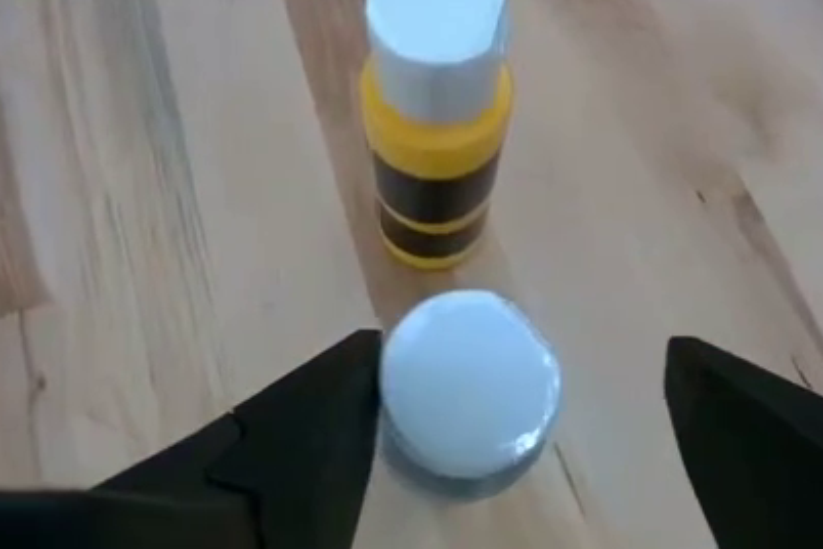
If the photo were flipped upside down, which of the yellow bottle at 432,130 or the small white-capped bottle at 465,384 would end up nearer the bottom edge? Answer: the yellow bottle
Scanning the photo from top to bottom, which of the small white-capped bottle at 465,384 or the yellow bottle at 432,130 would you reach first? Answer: the yellow bottle
